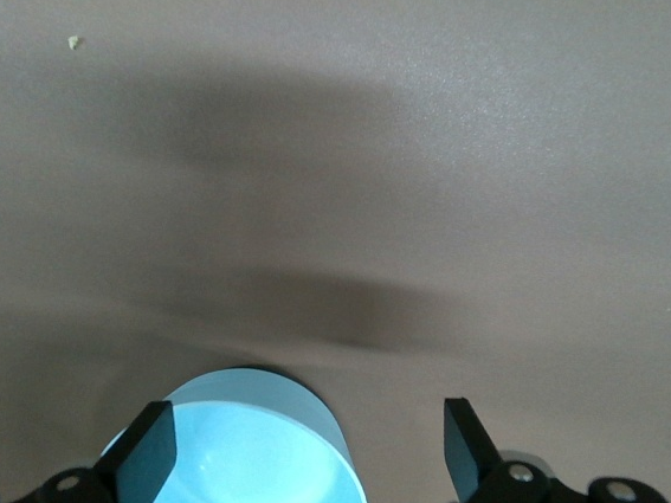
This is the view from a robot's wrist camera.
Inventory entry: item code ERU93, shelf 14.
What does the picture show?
A light blue, round-rimmed container sits partly in view between two black gripper fingers, on a plain greyish-brown surface with soft shadows and a tiny pale speck.
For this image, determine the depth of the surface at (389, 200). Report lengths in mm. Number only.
201
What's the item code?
ERU93
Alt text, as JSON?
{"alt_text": "Light blue round container between black gripper fingers on a plain grey-brown surface"}
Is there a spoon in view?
No, there is no spoon in view.
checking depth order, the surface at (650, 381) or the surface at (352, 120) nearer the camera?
surface at (352, 120)
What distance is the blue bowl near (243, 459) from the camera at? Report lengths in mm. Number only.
239
